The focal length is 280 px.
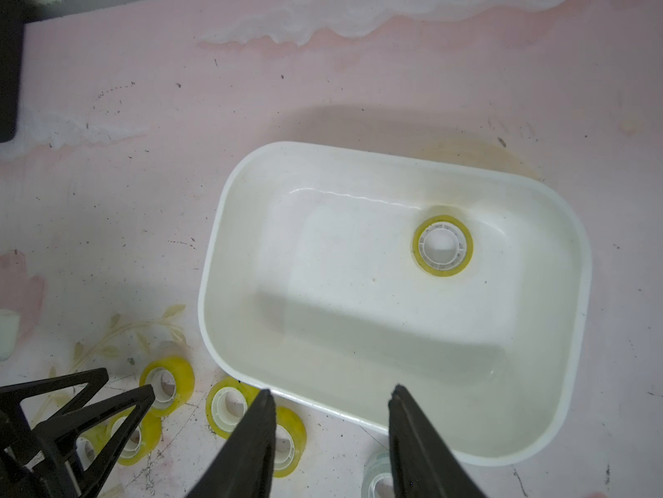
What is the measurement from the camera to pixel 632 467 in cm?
20.9

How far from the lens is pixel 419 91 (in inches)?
10.16

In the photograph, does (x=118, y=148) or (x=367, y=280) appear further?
(x=118, y=148)

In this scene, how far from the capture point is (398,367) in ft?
0.794

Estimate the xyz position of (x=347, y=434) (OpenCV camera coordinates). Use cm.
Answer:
(1.4, 15.2, 24.7)

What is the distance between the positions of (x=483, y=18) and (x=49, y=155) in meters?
0.499

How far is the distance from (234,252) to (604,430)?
0.319 meters

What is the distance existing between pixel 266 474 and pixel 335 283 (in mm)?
178

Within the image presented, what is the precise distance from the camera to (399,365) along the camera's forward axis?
0.242 metres

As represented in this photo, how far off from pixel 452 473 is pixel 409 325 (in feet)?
0.608

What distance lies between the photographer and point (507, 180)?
18.1 cm

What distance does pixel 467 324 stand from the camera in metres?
0.233

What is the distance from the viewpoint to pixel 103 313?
0.994 ft

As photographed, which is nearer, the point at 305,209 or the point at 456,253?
the point at 456,253

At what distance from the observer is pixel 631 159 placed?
0.223 metres

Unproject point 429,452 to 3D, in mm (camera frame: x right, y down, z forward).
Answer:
(23, 45, 67)

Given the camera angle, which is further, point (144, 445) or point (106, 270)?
point (106, 270)

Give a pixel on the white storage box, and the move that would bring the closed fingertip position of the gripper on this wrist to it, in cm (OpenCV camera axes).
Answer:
(211, 280), offset (-9.7, -2.5, 13.0)
